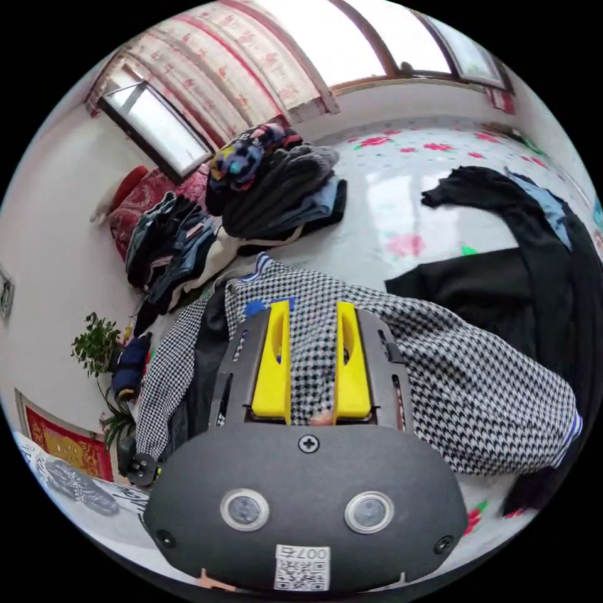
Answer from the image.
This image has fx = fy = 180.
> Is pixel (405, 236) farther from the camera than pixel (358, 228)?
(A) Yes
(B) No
(B) No
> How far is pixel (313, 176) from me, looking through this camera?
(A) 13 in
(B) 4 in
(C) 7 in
(A) 13 in
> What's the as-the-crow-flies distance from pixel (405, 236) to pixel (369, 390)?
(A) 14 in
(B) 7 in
(A) 14 in
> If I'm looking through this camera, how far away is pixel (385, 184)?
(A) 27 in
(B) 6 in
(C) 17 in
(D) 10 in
(C) 17 in
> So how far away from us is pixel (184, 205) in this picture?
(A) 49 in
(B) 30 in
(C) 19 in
(C) 19 in
